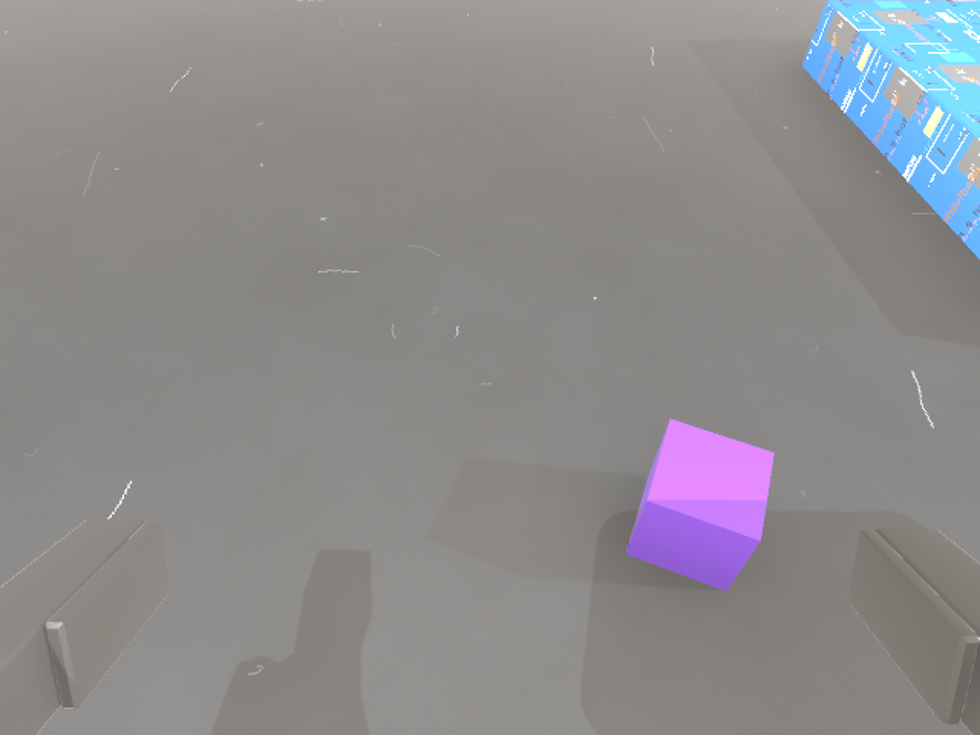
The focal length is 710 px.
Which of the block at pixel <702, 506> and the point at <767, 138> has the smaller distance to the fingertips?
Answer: the block at pixel <702, 506>
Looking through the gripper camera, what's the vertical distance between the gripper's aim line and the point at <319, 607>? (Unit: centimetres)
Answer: down: 5.1 centimetres
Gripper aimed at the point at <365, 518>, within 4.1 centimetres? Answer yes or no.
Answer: no
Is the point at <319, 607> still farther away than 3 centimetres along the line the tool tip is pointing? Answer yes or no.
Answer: yes
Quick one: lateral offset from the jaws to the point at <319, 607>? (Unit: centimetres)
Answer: left: 4.7 centimetres
